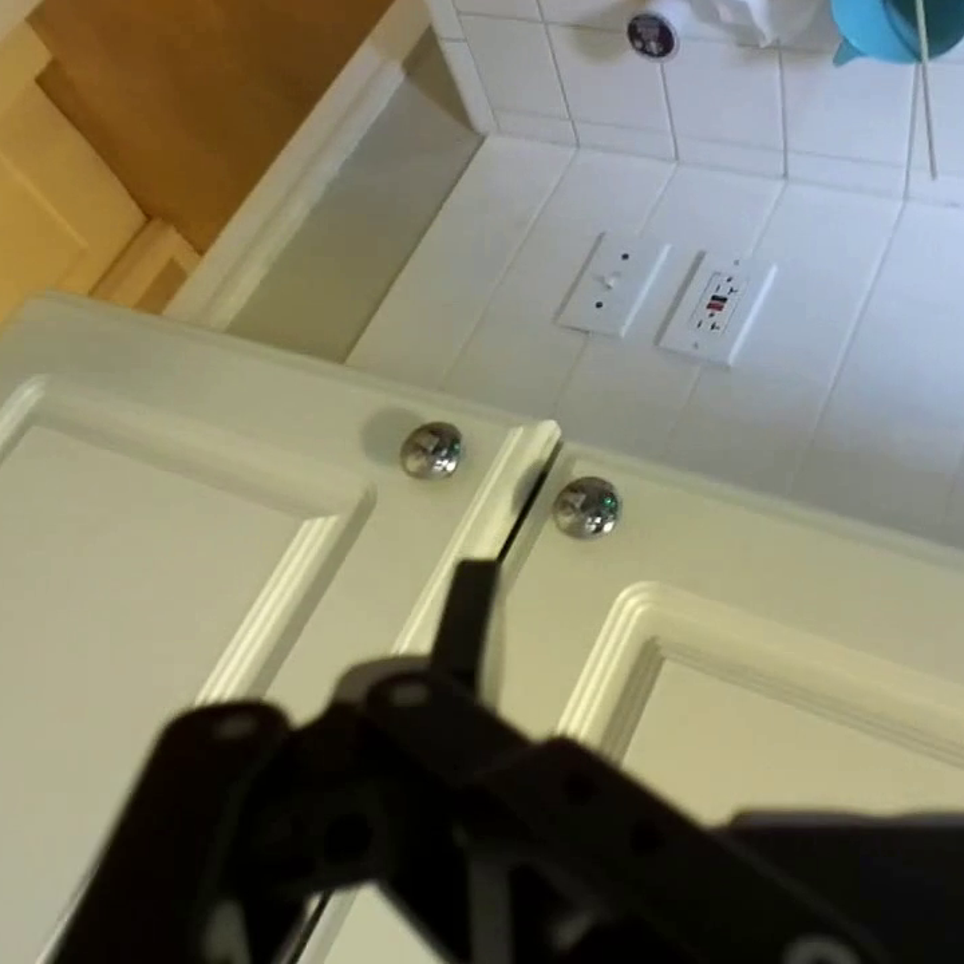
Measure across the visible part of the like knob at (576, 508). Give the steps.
Physical size ≈ 3.1 cm
Opposite edges: (550, 508), (621, 508)
Size in pixels = 621 - 550 = 71 px
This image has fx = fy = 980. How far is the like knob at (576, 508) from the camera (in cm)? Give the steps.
Depth = focal length · physical size / size in pixels = 980 · 3.1 / 71 = 42.8 cm
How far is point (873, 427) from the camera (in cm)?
77.7
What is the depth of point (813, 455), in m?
0.77
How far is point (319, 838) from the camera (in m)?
0.11
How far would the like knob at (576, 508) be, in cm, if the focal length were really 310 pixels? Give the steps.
Depth = focal length · physical size / size in pixels = 310 · 3.1 / 71 = 13.5 cm
